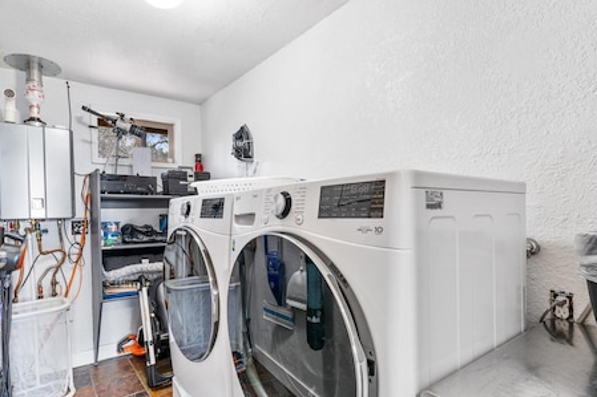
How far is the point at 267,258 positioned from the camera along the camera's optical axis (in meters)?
1.01

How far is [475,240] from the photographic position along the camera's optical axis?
0.89m

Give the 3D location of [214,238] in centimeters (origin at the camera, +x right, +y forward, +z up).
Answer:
(-33, 121, -15)

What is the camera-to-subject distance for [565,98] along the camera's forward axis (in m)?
1.24

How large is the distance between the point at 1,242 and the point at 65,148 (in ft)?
3.03

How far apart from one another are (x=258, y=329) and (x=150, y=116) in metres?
2.69

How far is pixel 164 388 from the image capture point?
221 centimetres

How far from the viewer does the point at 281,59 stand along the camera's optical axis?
7.89ft

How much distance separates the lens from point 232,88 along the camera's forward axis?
2909 millimetres

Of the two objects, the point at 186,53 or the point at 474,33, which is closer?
the point at 474,33

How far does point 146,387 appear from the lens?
87.6 inches

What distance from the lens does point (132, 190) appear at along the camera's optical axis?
2586mm

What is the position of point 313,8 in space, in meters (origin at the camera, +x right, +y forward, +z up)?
(0.06, 1.99, 1.09)

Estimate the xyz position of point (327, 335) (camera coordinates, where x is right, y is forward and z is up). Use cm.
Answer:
(7, 86, -36)

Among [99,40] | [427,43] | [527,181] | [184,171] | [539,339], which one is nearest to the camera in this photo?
[539,339]

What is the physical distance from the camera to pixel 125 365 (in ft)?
8.32

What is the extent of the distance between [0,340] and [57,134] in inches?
56.0

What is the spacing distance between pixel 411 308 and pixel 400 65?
1354 millimetres

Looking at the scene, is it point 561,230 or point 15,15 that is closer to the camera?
point 561,230

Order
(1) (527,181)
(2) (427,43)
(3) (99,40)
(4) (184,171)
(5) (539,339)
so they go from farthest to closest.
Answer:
(4) (184,171) > (3) (99,40) > (2) (427,43) > (1) (527,181) > (5) (539,339)

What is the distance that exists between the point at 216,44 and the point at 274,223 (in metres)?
1.83

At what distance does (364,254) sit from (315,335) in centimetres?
33

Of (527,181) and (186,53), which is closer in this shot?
(527,181)
